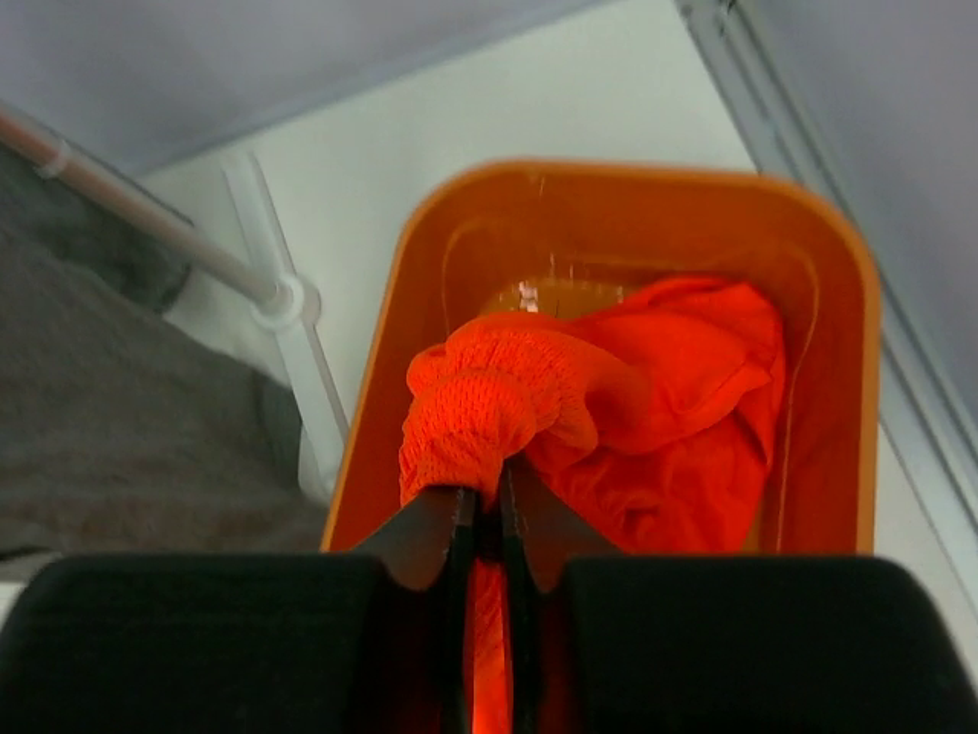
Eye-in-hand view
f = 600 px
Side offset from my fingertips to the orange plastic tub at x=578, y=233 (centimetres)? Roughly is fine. Just about 6 centimetres right.
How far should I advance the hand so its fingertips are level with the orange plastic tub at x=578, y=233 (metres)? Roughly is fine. Around 0.27 metres to go.
